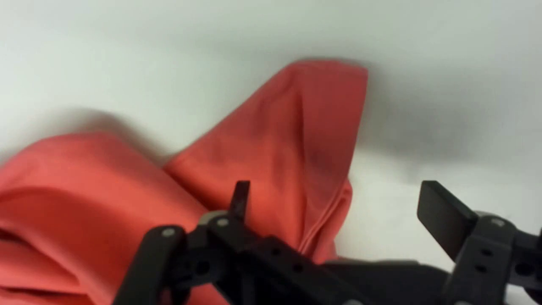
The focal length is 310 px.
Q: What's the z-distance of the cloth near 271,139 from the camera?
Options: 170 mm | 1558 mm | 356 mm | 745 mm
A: 170 mm
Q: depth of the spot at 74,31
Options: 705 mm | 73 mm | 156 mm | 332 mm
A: 156 mm
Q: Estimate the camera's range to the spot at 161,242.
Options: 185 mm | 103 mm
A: 103 mm
